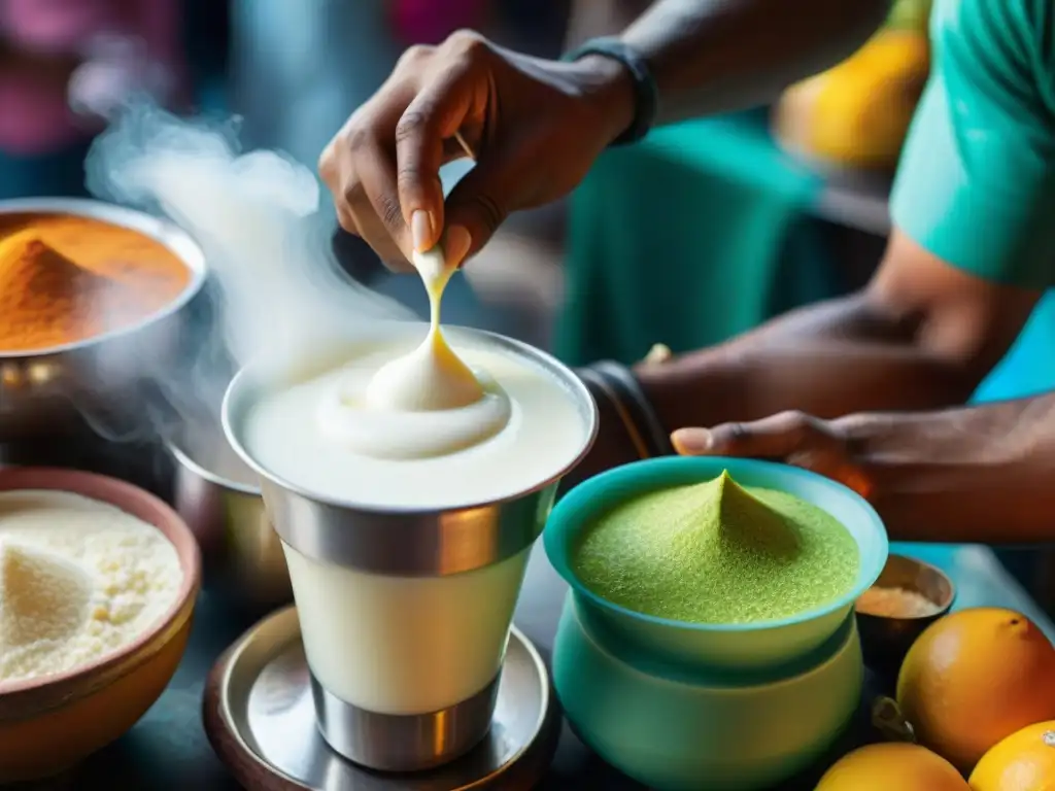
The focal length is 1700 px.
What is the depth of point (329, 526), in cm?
57.1
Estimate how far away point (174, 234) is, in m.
0.83
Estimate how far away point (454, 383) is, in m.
0.62
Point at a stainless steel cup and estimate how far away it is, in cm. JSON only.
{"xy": [410, 581], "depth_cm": 58.7}
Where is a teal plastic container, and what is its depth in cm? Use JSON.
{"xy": [714, 638], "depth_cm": 60.0}
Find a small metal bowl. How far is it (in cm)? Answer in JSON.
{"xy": [228, 520], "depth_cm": 70.7}
